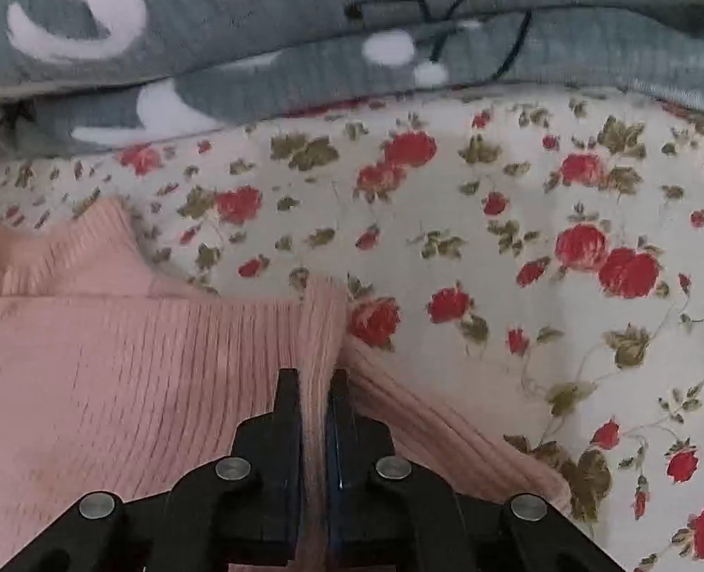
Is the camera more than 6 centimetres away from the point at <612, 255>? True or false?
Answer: True.
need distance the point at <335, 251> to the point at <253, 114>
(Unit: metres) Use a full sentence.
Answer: From the point at <335, 251> to the point at <253, 114> it is 0.090 metres.
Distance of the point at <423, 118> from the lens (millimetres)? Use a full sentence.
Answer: Relative to the camera, the point at <423, 118> sits at a depth of 172 millimetres.
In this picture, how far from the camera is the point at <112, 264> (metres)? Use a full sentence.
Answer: From where the picture was taken, the point at <112, 264> is about 0.154 metres away.
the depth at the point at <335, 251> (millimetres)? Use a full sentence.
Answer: The camera is separated from the point at <335, 251> by 152 millimetres.
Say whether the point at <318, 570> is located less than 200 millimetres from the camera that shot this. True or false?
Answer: True.
